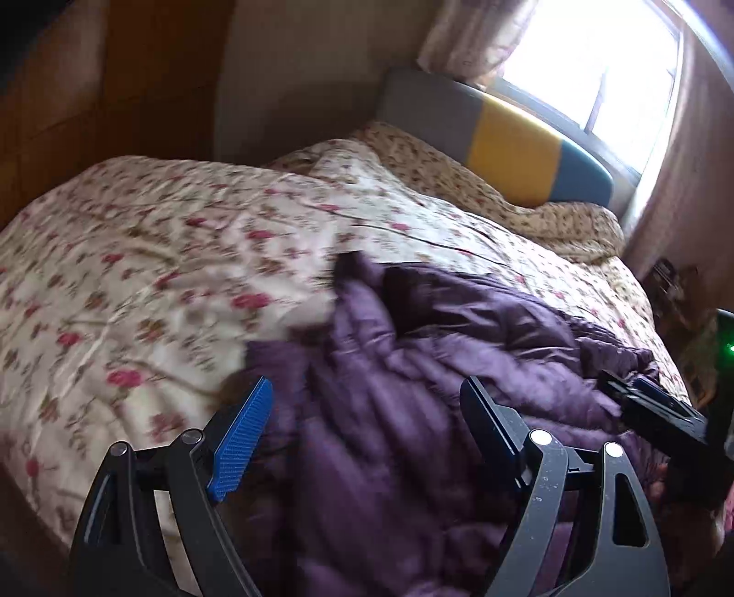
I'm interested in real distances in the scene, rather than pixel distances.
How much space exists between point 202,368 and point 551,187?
4.083ft

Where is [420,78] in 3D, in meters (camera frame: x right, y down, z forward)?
(0.205, -0.849, 0.782)

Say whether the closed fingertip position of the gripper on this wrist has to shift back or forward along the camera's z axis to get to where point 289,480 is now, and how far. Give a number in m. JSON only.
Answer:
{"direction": "back", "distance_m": 0.028}

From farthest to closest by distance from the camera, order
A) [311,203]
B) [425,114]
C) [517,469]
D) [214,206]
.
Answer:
[425,114]
[311,203]
[214,206]
[517,469]

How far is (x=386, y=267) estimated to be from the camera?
0.670 feet

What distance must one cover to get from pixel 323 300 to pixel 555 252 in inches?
42.40

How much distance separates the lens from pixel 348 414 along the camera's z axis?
0.393 feet

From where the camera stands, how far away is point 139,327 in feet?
0.563

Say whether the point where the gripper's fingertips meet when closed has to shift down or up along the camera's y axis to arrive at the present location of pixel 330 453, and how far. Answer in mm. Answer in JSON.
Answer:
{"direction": "down", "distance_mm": 26}

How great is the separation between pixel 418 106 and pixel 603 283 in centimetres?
89.5

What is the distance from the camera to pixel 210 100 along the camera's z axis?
1077 millimetres

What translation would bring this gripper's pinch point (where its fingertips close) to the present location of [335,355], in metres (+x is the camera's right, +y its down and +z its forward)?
(-0.015, -0.010, 0.014)

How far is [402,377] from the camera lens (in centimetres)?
13.7

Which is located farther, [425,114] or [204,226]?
[425,114]

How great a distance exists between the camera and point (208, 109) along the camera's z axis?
1.101 m

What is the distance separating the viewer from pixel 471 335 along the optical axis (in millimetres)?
173

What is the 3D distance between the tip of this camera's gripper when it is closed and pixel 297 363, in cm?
4.0

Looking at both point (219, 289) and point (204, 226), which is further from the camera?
point (204, 226)

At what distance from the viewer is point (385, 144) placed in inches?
34.62

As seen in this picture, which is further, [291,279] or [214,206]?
[214,206]

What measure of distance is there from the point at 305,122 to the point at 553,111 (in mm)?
1276

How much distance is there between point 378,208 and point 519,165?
2.739 feet

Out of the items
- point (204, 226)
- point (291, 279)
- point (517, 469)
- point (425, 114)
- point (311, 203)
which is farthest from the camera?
point (425, 114)

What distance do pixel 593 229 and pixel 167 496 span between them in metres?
1.432

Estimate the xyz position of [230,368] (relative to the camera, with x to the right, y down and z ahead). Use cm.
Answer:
(-9.0, 4.1, 17.1)

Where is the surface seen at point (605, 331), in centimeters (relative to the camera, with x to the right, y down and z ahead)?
(27.8, 2.8, 24.1)

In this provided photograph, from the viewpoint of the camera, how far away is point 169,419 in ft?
0.432
